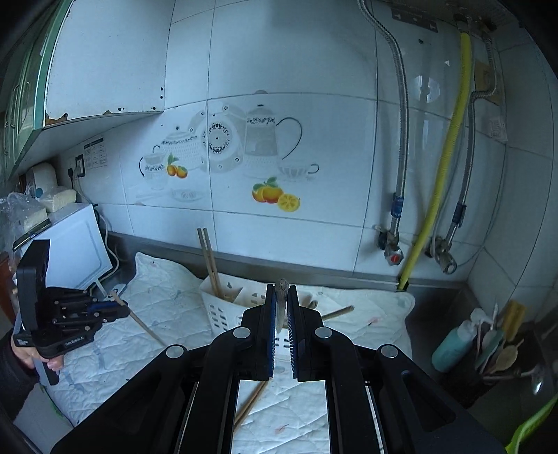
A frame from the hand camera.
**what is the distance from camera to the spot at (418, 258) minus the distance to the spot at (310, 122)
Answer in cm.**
Close to 5.7 cm.

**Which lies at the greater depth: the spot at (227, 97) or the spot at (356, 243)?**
Looks like the spot at (356, 243).

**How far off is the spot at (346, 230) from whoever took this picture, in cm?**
About 42.2 cm from the camera.

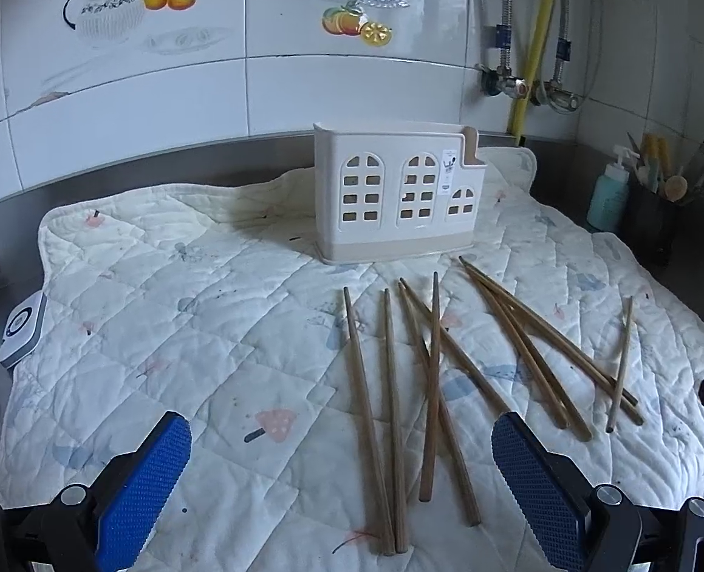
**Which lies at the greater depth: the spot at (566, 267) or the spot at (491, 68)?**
Looks like the spot at (491, 68).

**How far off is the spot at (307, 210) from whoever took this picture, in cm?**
About 49.5 cm from the camera.

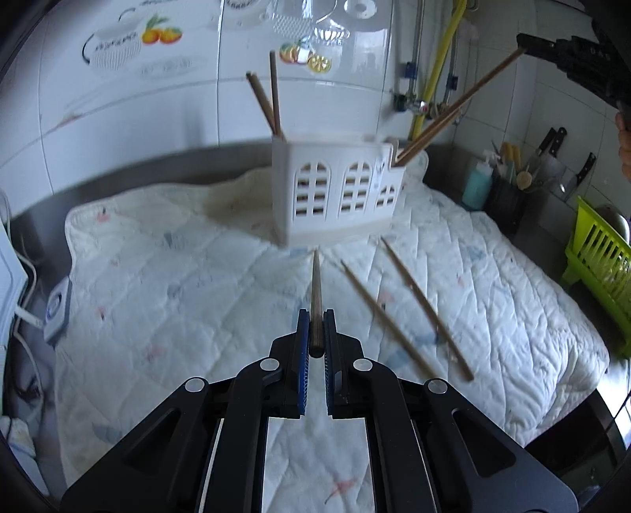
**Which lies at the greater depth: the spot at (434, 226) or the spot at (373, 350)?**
Looks like the spot at (434, 226).

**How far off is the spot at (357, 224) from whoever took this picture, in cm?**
About 34.6 cm from the camera.

